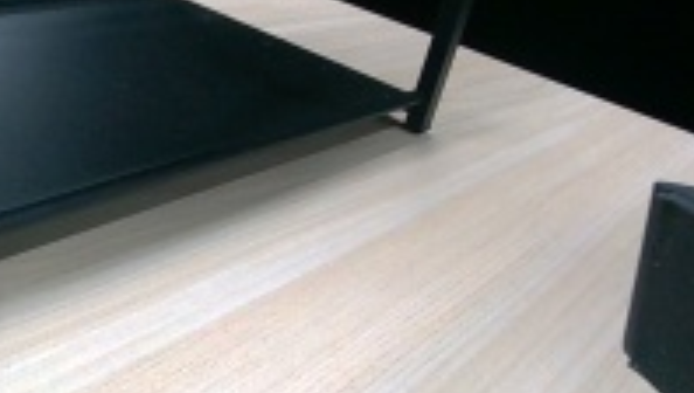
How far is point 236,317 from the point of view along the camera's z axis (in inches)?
8.90

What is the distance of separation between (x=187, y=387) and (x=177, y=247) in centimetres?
6.5

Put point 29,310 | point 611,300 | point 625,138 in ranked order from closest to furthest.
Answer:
1. point 29,310
2. point 611,300
3. point 625,138

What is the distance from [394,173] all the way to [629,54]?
0.557m

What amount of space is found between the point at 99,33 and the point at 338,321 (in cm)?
23.9

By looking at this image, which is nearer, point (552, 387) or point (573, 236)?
point (552, 387)

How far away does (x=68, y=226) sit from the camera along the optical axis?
244 mm

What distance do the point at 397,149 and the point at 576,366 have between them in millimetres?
146

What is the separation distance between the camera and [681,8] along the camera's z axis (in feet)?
2.577

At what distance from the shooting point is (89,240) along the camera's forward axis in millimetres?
241

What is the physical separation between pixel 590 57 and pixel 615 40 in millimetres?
29

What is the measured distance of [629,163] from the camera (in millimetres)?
419

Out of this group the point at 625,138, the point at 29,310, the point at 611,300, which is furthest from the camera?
the point at 625,138

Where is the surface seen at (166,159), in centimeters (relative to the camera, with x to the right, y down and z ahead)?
(-6.7, -1.3, 27.6)

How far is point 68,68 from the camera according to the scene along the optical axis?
0.343 meters

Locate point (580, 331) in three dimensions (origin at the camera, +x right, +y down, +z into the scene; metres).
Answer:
(0.073, 0.043, 0.266)

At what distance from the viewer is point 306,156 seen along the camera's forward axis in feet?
1.104

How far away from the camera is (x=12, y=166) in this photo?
0.255 meters

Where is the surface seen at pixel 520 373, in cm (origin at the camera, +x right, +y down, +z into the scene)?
(4.9, 5.1, 23.8)

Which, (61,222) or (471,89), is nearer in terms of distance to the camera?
(61,222)

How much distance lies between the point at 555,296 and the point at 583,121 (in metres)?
0.206

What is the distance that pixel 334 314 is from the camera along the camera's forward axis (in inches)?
9.44

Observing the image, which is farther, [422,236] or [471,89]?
[471,89]
